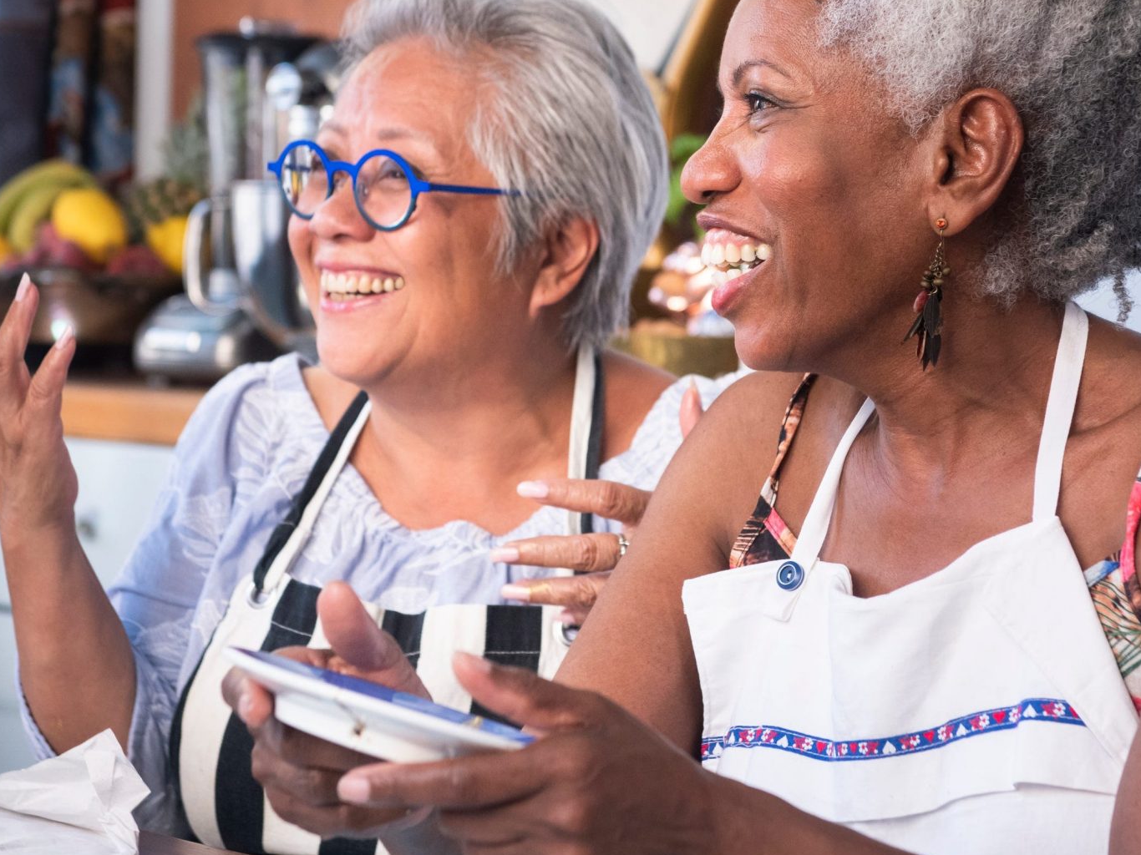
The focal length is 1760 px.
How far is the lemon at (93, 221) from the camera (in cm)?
273.0
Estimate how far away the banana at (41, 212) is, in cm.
279.1
